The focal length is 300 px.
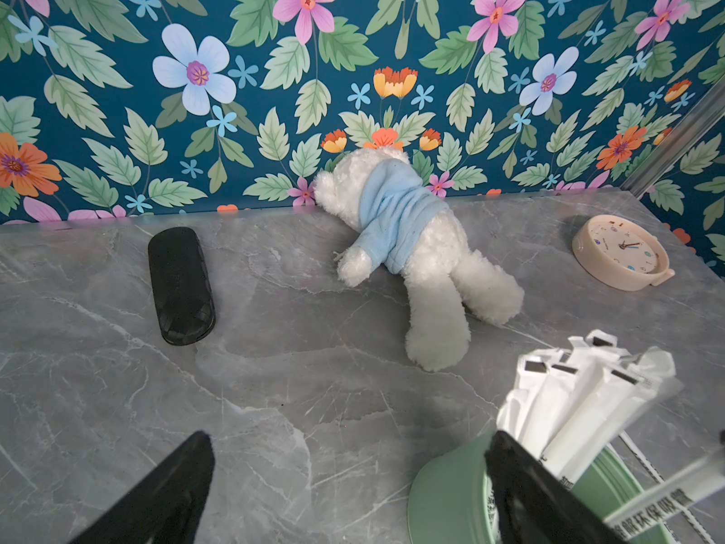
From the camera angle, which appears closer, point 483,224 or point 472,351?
point 472,351

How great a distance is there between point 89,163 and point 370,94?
383mm

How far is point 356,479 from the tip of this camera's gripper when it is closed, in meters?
0.246

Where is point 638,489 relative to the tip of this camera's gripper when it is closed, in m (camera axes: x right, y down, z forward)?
(0.168, 0.071, 0.091)

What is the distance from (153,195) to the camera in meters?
0.444

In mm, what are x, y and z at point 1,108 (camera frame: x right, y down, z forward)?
(-407, -174, 331)

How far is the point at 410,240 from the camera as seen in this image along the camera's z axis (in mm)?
368

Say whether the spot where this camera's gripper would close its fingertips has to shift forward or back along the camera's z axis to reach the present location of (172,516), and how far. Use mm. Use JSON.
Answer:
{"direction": "back", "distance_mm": 22}

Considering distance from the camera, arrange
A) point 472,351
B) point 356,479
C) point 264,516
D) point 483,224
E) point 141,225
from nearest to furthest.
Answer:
point 264,516
point 356,479
point 472,351
point 141,225
point 483,224

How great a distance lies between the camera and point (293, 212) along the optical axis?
49.6 centimetres

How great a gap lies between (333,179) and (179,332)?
25.9 cm

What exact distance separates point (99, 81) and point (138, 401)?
1.101 ft

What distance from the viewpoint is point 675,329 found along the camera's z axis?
463 mm

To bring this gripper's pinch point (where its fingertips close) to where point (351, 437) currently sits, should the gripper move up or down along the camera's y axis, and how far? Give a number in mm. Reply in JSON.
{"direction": "down", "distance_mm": 112}

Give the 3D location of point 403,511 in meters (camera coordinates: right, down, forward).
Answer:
(0.038, 0.212, 0.287)

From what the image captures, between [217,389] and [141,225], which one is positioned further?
[141,225]

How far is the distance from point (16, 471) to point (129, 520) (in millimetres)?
355

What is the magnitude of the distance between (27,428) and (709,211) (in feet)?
3.502

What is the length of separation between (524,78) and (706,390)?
0.465 metres

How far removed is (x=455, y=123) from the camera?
475mm

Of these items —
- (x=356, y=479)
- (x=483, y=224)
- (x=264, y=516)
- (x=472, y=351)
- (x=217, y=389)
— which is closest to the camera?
(x=264, y=516)

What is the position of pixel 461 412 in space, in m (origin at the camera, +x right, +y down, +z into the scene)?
(0.112, 0.151, 0.349)

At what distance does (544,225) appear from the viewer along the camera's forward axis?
1.863 ft

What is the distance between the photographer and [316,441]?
1.022 feet

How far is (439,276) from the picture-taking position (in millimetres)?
366

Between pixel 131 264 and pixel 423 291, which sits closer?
pixel 423 291

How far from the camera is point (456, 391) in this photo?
1.189 feet
